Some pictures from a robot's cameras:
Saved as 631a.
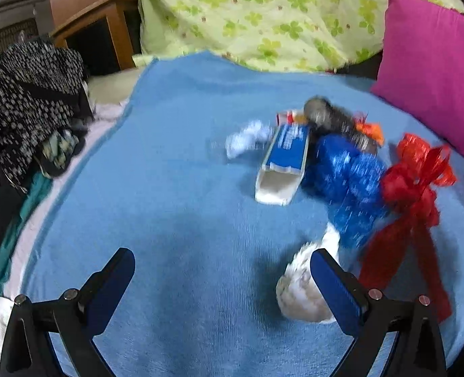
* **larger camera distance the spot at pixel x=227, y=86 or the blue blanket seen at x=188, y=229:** the spot at pixel x=227, y=86
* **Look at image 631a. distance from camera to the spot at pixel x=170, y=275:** 6in
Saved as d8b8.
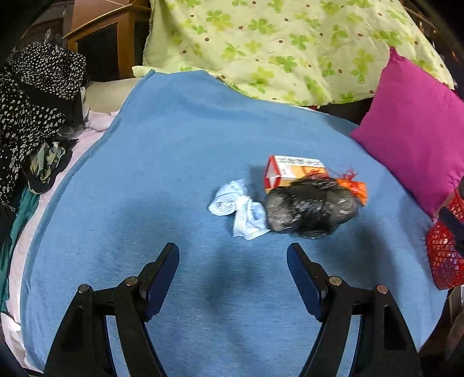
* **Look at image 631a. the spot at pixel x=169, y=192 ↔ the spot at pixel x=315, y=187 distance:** 6in
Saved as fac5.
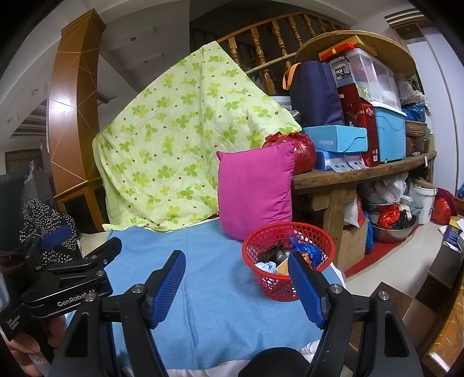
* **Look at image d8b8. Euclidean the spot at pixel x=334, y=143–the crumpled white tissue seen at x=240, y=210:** 14in
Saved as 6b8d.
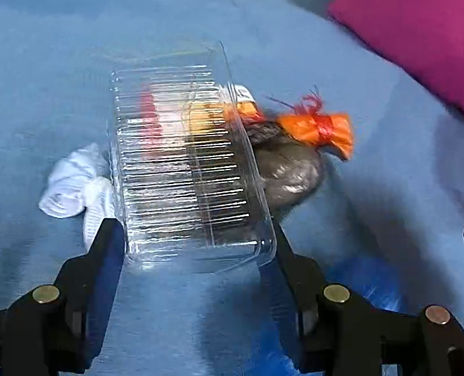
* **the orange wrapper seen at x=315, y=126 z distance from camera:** 11in
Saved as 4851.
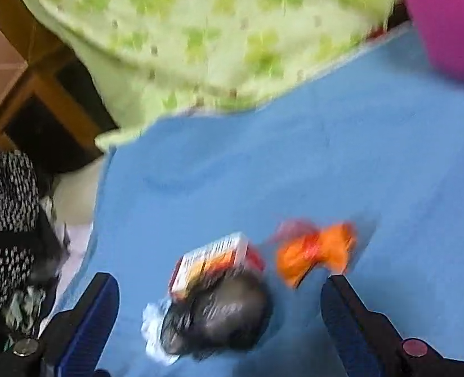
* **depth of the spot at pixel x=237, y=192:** 19in
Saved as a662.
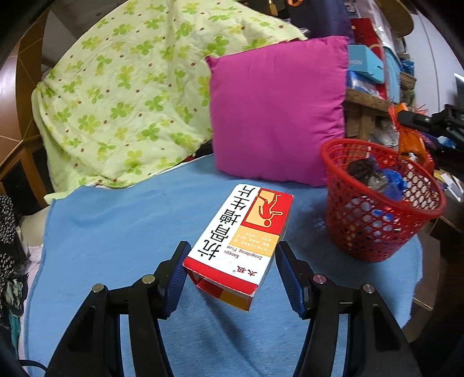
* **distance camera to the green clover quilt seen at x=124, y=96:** 28in
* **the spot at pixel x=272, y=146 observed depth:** 15in
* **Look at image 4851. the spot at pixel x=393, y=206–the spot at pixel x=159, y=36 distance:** 31in
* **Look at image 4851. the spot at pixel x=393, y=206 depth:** 11in
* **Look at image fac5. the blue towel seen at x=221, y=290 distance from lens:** 20in
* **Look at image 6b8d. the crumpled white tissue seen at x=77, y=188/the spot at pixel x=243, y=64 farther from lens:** the spot at pixel x=243, y=64
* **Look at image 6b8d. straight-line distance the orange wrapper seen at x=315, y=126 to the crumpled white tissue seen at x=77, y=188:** 8in
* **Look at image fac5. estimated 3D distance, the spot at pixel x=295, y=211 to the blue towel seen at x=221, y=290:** 31in
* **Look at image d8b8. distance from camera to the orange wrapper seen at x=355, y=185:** 9in
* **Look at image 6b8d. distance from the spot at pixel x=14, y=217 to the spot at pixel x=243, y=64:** 11in
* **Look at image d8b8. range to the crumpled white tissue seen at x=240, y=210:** 8in
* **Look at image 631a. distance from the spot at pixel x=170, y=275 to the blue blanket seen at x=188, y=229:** 2in
